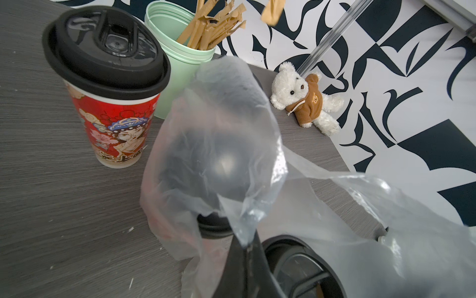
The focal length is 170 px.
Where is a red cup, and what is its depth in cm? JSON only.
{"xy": [106, 55], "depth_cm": 12.8}
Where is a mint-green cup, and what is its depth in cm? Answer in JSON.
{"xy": [167, 18], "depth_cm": 27.4}
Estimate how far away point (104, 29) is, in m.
0.142
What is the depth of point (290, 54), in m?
0.733
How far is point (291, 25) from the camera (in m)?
0.623
